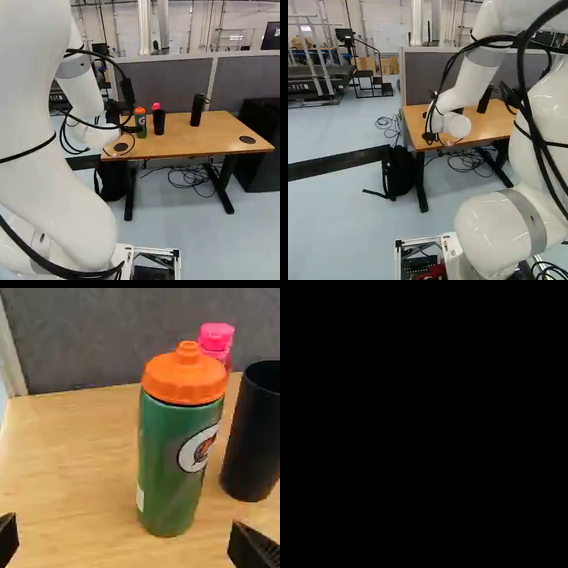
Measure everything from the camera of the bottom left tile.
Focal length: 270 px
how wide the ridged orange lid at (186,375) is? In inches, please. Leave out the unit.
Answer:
2.6
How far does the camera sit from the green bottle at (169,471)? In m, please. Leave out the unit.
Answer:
0.256
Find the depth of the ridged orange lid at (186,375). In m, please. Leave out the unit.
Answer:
0.207
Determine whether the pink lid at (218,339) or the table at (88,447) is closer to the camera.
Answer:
pink lid
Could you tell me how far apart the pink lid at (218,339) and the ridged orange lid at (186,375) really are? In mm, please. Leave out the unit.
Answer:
223
